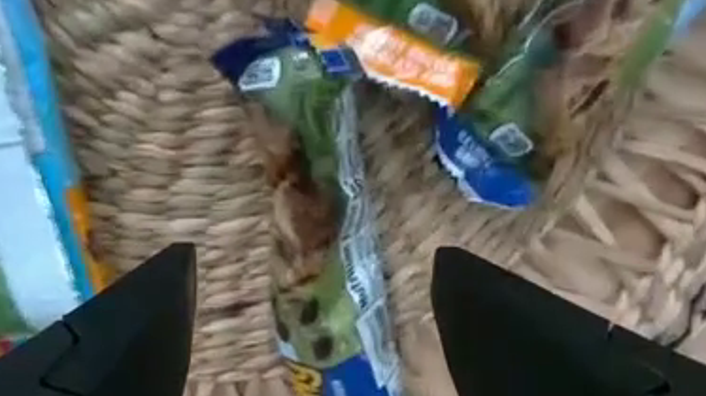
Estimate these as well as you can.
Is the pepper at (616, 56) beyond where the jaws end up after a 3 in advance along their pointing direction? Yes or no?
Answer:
I'd need a view that shows the pepper, and this one doesn't.
Say whether the bars at (323, 261) is less than 3 in from the pincer tips. Yes or no?
Answer:
Yes
